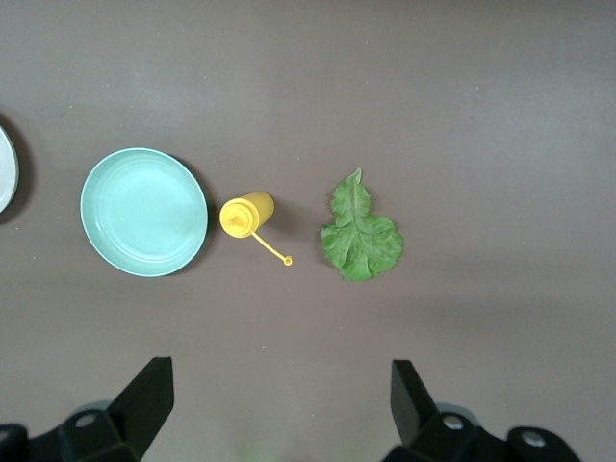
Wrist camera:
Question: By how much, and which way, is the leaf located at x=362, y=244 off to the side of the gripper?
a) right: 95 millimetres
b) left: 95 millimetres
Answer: a

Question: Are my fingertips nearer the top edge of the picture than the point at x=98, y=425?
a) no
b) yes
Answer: b

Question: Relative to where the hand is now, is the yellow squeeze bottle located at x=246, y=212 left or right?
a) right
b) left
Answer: b

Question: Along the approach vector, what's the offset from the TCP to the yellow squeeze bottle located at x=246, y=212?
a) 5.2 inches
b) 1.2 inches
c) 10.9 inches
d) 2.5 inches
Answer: c

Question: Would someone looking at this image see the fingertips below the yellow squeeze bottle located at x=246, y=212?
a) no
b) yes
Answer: b

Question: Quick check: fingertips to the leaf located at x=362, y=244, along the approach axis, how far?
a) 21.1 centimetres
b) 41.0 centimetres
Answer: b

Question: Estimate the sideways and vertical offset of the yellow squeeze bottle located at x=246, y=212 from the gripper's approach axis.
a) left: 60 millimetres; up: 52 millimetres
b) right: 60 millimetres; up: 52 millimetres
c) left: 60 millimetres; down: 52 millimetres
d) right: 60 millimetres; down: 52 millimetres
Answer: a

